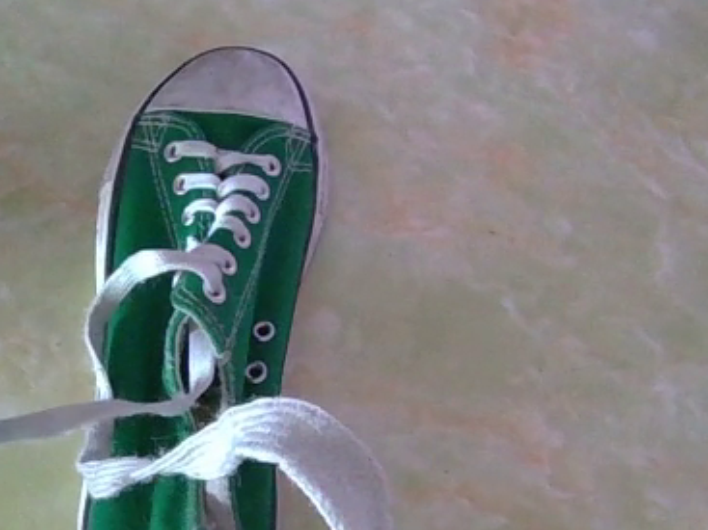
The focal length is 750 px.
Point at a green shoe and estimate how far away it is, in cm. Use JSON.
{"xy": [217, 174], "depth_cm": 30.2}
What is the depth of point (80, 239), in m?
0.319
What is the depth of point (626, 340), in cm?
35.4
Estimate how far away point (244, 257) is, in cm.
27.2
